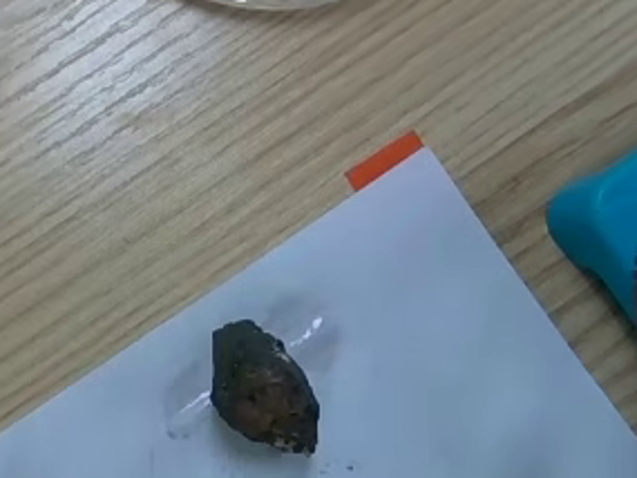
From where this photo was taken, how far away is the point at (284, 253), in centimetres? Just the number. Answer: 19.4
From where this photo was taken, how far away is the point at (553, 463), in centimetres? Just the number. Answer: 19.6
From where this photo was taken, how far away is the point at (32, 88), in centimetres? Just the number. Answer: 19.1
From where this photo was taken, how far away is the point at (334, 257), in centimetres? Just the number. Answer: 19.5
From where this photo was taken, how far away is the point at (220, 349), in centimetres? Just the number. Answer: 18.4
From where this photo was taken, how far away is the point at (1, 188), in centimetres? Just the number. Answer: 18.6
